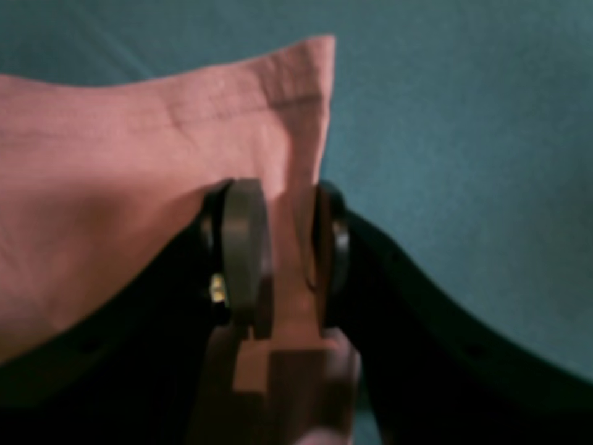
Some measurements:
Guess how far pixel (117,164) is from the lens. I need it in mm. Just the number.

126

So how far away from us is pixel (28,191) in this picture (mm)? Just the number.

136

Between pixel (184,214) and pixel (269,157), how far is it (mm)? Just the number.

41

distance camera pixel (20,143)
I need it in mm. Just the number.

134

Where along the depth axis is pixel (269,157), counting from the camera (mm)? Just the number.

123

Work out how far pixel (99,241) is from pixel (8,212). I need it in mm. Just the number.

46

